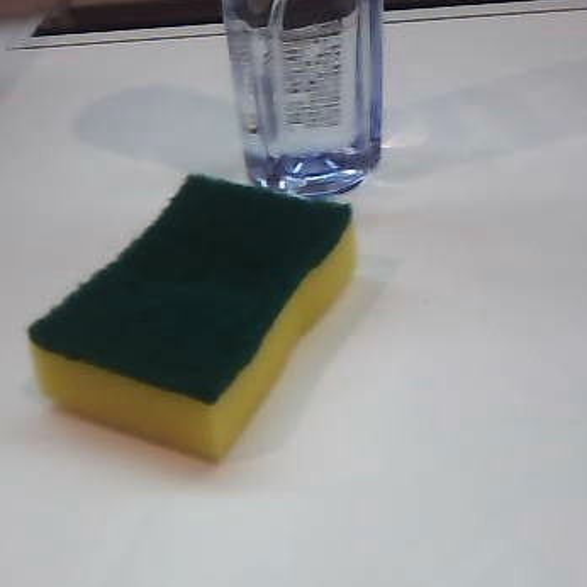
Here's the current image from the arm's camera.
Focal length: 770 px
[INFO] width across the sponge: 2.8 in
